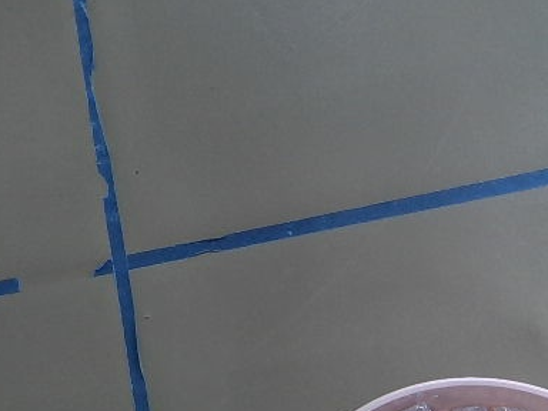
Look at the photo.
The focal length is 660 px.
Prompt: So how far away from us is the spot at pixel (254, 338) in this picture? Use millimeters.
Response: 417

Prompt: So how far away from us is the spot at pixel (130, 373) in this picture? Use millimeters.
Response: 425

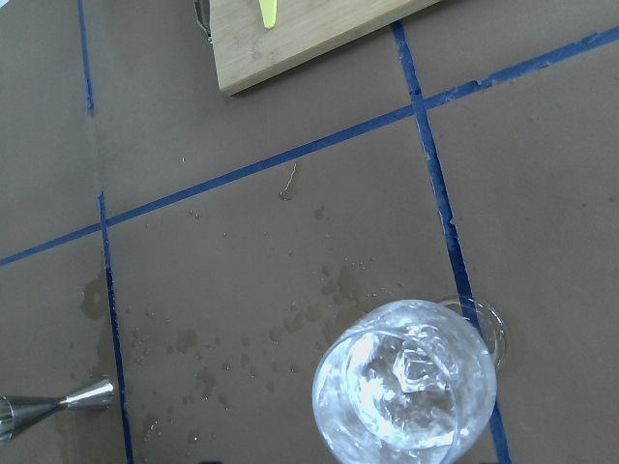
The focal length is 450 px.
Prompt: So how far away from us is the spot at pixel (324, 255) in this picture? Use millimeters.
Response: 414

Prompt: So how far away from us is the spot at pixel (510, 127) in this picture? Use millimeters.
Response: 350

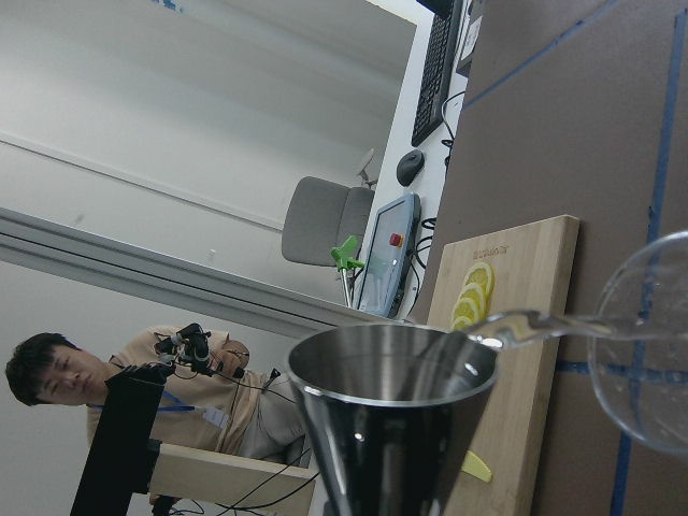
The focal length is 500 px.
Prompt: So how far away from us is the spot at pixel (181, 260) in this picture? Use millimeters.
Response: 644

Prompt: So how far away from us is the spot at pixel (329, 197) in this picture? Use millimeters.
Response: 2348

